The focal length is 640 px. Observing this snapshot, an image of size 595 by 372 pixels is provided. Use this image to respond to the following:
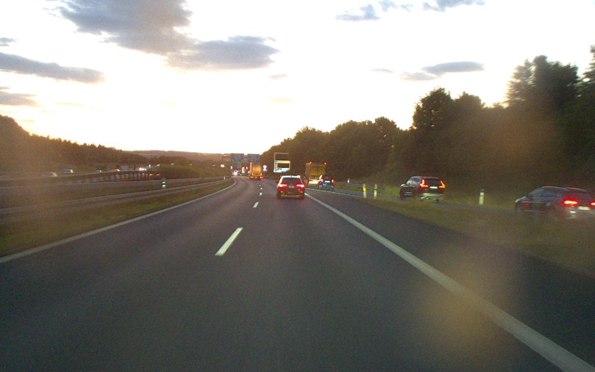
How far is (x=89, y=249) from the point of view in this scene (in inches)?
514

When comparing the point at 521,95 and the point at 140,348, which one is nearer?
the point at 140,348

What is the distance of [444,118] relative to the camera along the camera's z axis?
66.1 meters

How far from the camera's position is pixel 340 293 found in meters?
8.37

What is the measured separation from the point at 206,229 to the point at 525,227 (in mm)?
8801

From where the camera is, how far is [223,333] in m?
6.17

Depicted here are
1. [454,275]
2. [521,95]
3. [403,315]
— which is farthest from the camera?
[521,95]

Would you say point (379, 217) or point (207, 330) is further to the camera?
point (379, 217)

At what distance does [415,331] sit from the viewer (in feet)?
21.0

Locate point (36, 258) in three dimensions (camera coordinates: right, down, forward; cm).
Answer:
(-465, 123, 1153)

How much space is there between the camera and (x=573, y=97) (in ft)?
159

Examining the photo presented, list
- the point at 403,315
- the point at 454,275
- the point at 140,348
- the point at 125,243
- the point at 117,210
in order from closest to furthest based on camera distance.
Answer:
1. the point at 140,348
2. the point at 403,315
3. the point at 454,275
4. the point at 125,243
5. the point at 117,210

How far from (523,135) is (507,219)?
3012 cm

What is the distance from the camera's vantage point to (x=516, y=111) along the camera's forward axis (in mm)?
52081

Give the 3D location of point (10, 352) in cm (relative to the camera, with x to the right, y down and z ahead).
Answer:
(-248, 137, 559)

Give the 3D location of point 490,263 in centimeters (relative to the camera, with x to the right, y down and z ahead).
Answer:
(341, 130, 1135)

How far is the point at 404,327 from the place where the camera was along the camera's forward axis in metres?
6.52

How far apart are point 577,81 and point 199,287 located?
46.2 m

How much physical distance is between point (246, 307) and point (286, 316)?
2.11 ft

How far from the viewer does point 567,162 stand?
4099 cm

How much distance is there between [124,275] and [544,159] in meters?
38.6

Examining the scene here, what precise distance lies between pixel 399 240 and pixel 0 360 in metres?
10.9

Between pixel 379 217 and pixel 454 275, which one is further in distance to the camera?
pixel 379 217
